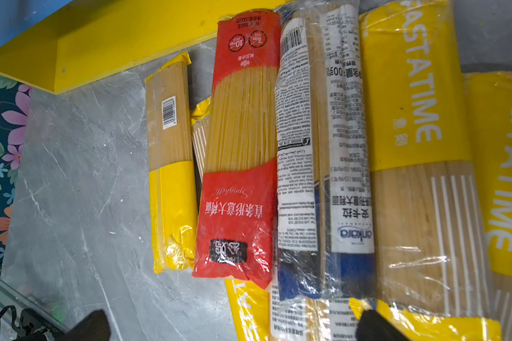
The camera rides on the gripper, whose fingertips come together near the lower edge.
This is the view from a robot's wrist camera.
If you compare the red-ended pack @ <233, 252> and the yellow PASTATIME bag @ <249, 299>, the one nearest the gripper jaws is the red-ended pack.
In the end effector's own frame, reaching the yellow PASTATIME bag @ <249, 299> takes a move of 2.0cm right, 13.8cm down and 12.1cm forward.
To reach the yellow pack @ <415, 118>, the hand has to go right.
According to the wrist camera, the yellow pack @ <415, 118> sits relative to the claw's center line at 3.6cm up.
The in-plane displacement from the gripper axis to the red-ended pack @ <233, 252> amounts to 0.4cm right and 8.0cm down.
